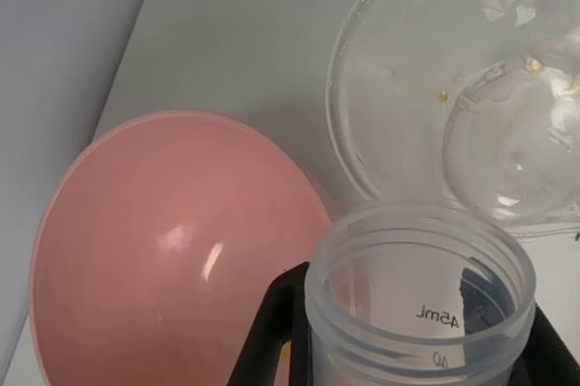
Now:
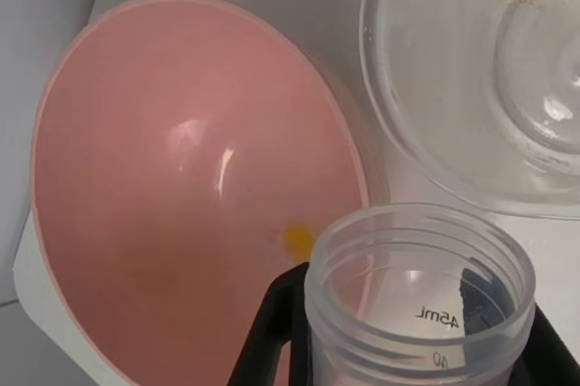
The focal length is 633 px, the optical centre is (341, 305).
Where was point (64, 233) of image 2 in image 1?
[60, 336]
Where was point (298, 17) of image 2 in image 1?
[272, 139]
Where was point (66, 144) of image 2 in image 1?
[65, 253]
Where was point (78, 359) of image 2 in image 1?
out of view
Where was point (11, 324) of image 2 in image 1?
out of view
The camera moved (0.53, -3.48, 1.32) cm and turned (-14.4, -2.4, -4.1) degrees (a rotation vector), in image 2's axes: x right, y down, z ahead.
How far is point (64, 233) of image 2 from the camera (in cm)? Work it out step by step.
In image 1: (60, 336)
Lens distortion: small
Without the rotation = (60, 336) rotated by (14.4, 2.4, 4.1) degrees = (89, 156)
Disparity in y = 156 - 233 = -77 px
Pixels from centre = 156 - 305 = -149 px
Depth = (focal length * move down - pixels from centre * move ahead) / disparity = (633 * (-3.48) - (-149) * 1.32) / (-77) = (-2202.84 - (-196.68)) / (-77) = -2006.16 / (-77) = 26.1 cm
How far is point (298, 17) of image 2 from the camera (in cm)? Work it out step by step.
In image 1: (272, 139)
Lens distortion: small
Without the rotation = (272, 139) rotated by (14.4, 2.4, 4.1) degrees = (312, -50)
Disparity in y = -50 - 17 = -67 px
Pixels from centre = -50 - 305 = -355 px
Depth = (focal length * move down - pixels from centre * move ahead) / disparity = (633 * (-3.48) - (-355) * 1.32) / (-67) = (-2202.84 - (-468.6)) / (-67) = -1734.24 / (-67) = 25.9 cm
